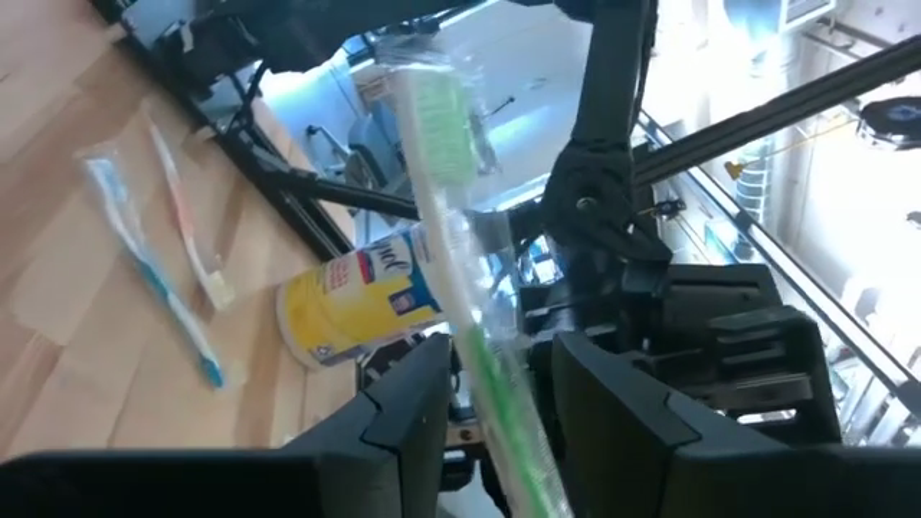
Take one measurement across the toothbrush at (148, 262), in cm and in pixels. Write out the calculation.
Actual size ~ 18.5 cm
Opposite edges: (92, 158), (215, 386)
Size in pixels = sqrt((215 - 92)**2 + (386 - 158)**2) = 259 px
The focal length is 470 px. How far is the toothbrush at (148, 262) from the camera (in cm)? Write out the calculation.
Distance = focal length * actual size / size in pixels = 470 * 18.5 / 259 = 33.6 cm
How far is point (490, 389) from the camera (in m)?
0.121
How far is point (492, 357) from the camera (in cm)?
12.0
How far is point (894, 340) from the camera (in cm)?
337.9
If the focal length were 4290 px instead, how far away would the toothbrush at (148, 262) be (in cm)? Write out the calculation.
Distance = focal length * actual size / size in pixels = 4290 * 18.5 / 259 = 306.4 cm
